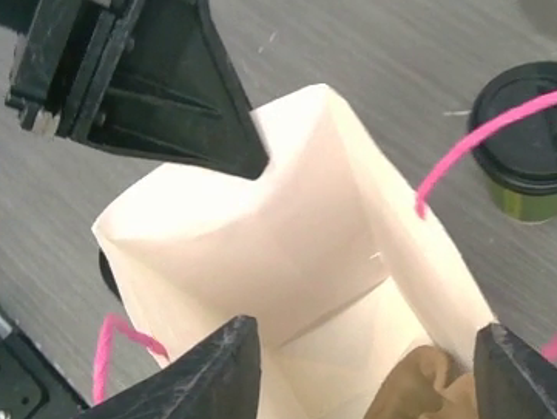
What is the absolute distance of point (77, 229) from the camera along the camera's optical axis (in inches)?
24.07

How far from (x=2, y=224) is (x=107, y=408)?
58.2 cm

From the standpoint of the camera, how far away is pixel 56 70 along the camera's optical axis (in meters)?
0.222

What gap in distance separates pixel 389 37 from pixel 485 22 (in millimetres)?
84

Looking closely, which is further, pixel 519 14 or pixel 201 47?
pixel 519 14

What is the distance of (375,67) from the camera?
1.911 feet

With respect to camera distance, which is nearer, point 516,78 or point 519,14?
point 516,78

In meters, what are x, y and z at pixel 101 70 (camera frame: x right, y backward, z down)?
(-0.057, -0.235, -0.046)

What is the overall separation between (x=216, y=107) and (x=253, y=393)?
0.152 meters

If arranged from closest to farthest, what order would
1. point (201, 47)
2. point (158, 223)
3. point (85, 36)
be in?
point (85, 36) < point (201, 47) < point (158, 223)

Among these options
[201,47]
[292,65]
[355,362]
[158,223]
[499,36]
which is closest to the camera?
[201,47]

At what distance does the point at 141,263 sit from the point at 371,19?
383 millimetres

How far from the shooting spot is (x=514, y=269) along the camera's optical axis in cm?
48.6

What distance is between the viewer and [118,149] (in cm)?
26.0

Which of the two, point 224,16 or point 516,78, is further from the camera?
point 224,16

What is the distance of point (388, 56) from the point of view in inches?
22.93

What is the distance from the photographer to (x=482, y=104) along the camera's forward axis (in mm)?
421

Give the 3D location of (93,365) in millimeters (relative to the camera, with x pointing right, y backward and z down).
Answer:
(-147, -562, 127)

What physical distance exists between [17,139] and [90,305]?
18.6 centimetres

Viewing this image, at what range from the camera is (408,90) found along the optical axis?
0.565 meters

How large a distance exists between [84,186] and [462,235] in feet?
1.102

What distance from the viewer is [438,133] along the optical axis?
54.3 cm

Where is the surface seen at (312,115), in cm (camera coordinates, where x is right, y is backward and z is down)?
(1.5, -28.4, -3.9)
